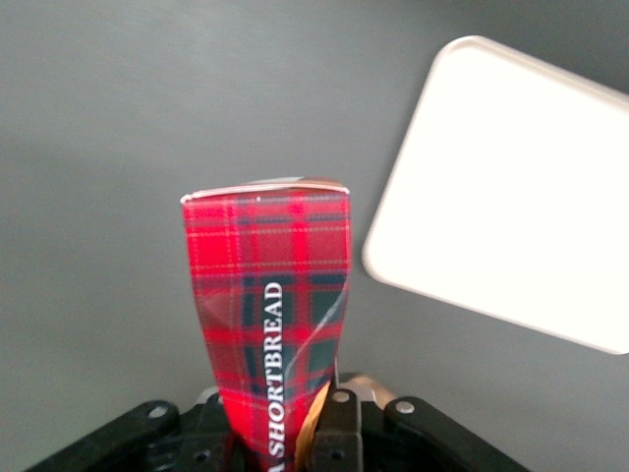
Input: Please tell me the depth of the point at [425, 286] as seen from the camera.
Output: about 43.7 cm
Input: Which has more distance from the camera: the carton seen at [270, 324] or the point at [432, 37]?
Output: the point at [432, 37]
Input: What's the range from the camera to the tray seen at [511, 187]?
Output: about 41.9 cm
Input: Please identify which of the point at [564, 403] and the point at [513, 206] is nearest the camera.
Output: the point at [513, 206]
Input: In this picture, how far from the camera is the point at [309, 220]?
Output: about 9.4 cm
Input: Taking depth into account, what's the distance between the tray seen at [511, 187] and the carton seen at [270, 324]?
Output: about 40.3 cm
Input: From the camera, how far is the point at [281, 54]?
Output: about 37.3 cm
Input: How long would a straight line from the point at [104, 145] to the point at [309, 220] be?
Output: about 37.0 cm
